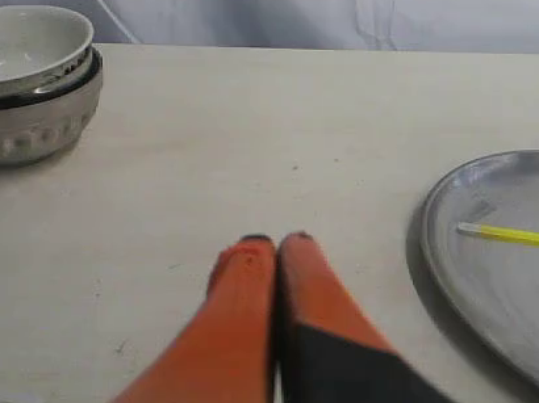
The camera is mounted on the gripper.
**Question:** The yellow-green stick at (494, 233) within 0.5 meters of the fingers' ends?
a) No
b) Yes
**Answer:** b)

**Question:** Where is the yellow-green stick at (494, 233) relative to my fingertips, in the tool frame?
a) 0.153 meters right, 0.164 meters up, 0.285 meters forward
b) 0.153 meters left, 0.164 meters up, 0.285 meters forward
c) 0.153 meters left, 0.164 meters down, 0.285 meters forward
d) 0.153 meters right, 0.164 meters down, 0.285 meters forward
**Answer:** d)

